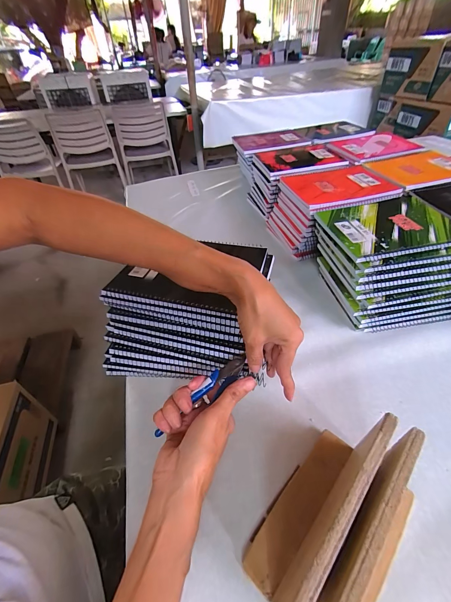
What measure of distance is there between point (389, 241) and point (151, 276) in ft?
1.196

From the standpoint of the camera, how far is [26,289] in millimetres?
1966

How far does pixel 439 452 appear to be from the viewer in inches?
12.26

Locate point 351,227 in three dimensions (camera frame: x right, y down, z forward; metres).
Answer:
(0.210, -0.122, 0.456)

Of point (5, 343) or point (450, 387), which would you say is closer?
point (450, 387)

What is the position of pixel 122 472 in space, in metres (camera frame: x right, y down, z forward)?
(-0.182, 0.302, 0.483)

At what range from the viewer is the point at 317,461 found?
300mm

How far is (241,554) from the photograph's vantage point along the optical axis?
9.94 inches

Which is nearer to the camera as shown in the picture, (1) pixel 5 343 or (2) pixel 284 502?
(2) pixel 284 502

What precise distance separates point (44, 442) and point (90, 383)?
0.374 meters

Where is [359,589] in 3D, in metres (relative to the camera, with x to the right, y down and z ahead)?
(0.080, 0.171, 0.162)

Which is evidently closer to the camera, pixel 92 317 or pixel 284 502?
pixel 284 502

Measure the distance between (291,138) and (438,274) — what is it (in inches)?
25.41

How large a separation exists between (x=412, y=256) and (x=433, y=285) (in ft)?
0.191

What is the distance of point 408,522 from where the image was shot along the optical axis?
266 mm

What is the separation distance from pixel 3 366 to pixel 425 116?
3.217 metres

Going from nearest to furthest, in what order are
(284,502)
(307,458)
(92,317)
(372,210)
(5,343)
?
(284,502), (307,458), (372,210), (5,343), (92,317)

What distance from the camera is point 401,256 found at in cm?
40.2

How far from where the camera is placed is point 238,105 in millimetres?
2260

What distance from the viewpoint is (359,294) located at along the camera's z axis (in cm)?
40.7

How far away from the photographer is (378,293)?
409 mm

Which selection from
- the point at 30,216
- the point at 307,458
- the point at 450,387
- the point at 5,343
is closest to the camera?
the point at 30,216

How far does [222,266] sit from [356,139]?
80.2 cm
